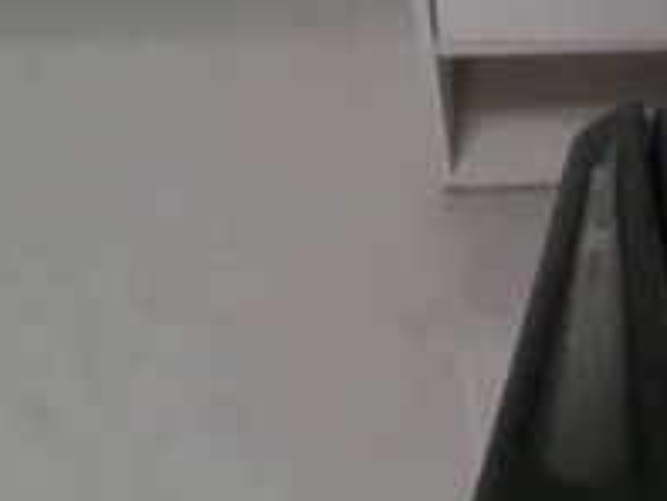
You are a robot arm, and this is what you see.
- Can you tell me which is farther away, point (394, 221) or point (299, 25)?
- Point (299, 25)
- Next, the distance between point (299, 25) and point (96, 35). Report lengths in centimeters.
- About 14.5 centimeters
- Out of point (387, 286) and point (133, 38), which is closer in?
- Point (387, 286)
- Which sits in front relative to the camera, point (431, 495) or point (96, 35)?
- Point (431, 495)
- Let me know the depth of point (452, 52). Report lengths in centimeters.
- About 61.0 centimeters
